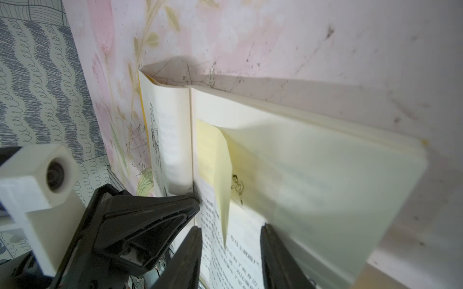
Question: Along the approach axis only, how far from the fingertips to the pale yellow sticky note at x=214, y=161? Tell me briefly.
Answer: Roughly 5 cm ahead of the tips.

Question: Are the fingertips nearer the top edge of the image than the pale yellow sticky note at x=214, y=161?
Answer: No.

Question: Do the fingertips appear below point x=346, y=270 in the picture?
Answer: No.

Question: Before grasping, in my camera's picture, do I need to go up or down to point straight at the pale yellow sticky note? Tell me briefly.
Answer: Up, toward the pale yellow sticky note.

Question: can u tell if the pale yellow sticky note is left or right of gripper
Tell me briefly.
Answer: The pale yellow sticky note? left.

